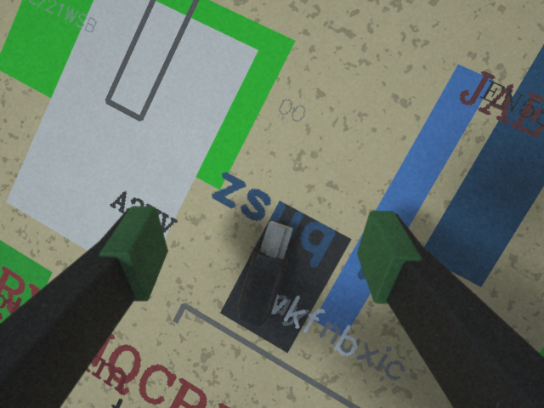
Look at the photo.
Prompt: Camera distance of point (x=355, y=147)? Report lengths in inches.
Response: 5.2 in

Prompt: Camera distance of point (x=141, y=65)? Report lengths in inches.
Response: 5.7 in

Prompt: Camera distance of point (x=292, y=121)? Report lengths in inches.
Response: 5.4 in

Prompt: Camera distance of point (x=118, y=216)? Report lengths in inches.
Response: 5.9 in

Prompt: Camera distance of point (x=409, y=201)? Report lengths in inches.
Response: 5.1 in

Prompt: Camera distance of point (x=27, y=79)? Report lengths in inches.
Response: 6.1 in

